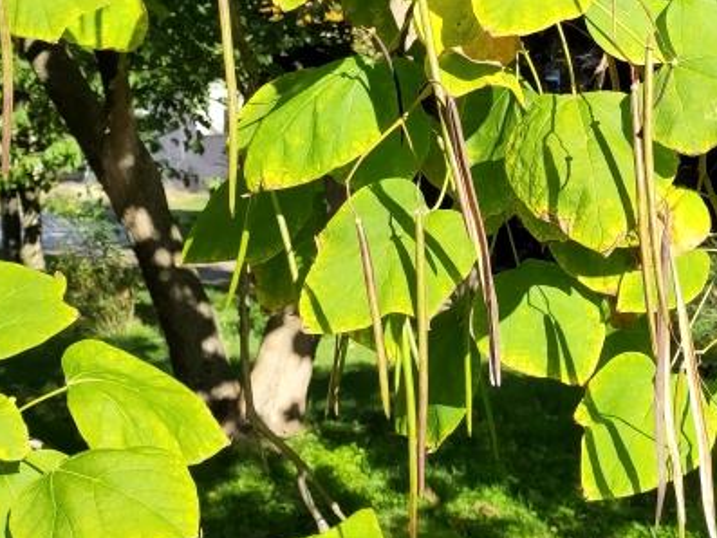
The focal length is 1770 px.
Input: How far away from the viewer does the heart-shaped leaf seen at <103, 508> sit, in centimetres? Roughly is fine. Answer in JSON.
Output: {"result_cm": 149}
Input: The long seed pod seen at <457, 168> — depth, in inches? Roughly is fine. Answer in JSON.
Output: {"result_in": 57}
